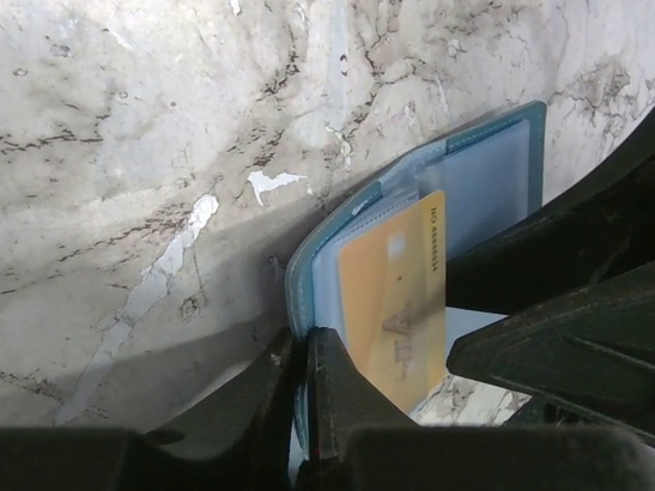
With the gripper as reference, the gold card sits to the right.
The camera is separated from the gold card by 169 millimetres.
